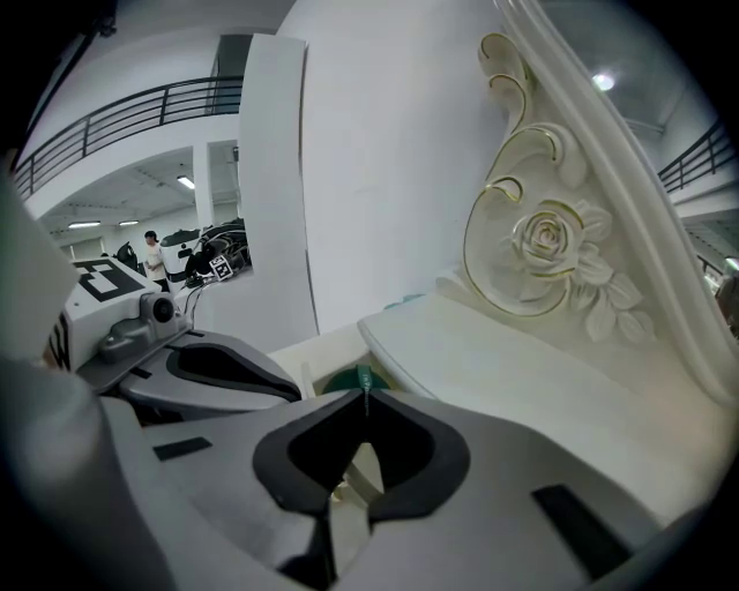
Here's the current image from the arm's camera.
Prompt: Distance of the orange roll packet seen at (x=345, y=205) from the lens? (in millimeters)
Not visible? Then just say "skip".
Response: skip

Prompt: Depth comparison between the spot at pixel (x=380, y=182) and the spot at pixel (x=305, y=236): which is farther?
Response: The spot at pixel (x=305, y=236).

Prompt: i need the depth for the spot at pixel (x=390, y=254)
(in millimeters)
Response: 339 millimeters.

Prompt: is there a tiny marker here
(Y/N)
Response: Y.

